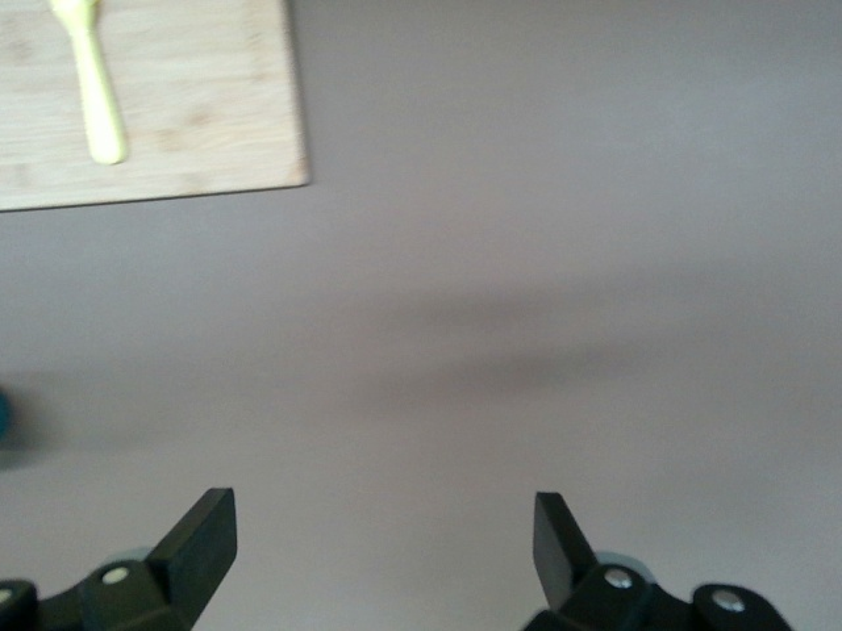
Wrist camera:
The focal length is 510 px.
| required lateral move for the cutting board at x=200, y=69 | Left. |
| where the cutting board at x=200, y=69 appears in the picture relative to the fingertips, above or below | Above. |
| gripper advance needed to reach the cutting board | 0.301 meters. |
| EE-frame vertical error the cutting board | 0.240 meters up. |
